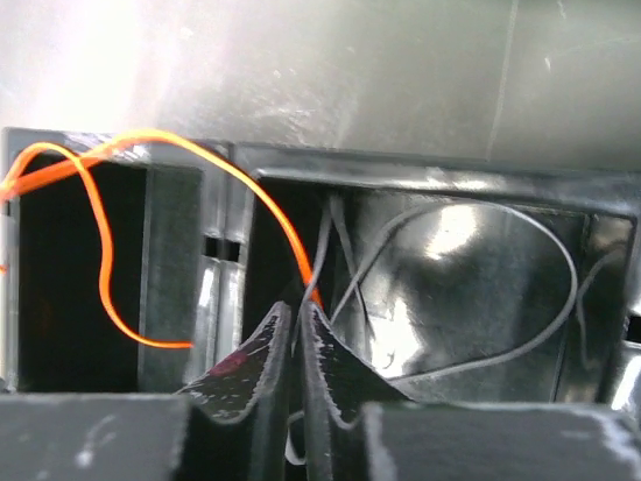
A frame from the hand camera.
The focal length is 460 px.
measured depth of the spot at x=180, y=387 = 26.1 centimetres.
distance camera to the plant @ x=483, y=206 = Not found.
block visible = No.
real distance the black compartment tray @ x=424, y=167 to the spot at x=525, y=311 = 9.4 centimetres.
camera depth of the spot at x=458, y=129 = 19.2 centimetres.
